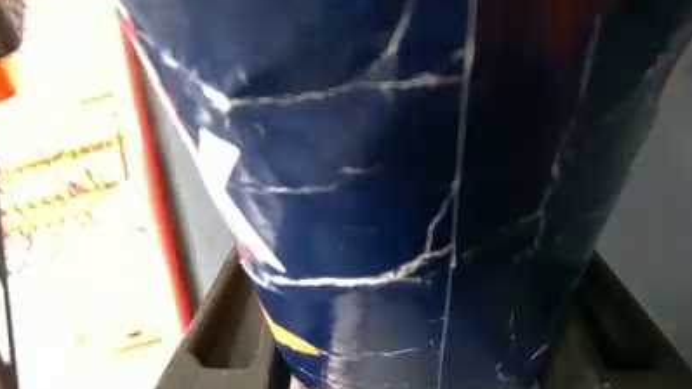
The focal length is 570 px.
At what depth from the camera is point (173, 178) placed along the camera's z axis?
1.066 ft

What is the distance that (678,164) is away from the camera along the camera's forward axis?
283 mm

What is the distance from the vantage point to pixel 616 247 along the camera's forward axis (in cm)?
26.3

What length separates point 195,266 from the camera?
0.935 feet

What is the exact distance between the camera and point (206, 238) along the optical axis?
0.971 ft
